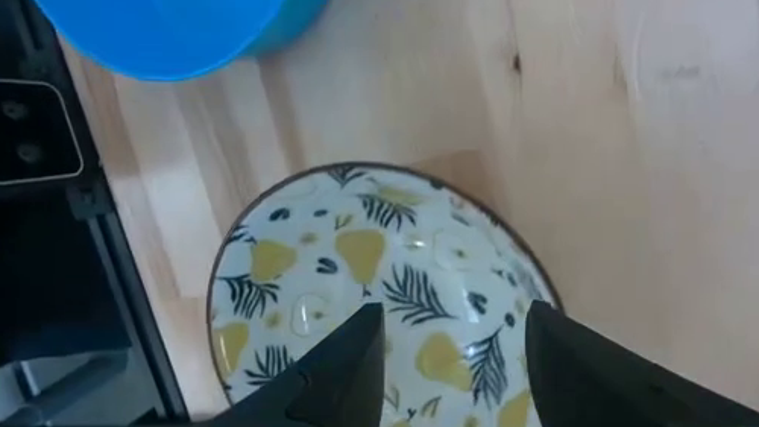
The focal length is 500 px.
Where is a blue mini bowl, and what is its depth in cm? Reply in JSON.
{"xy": [164, 17], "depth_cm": 20.1}
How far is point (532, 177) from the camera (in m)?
0.182
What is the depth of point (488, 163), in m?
0.185
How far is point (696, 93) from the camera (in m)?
0.160
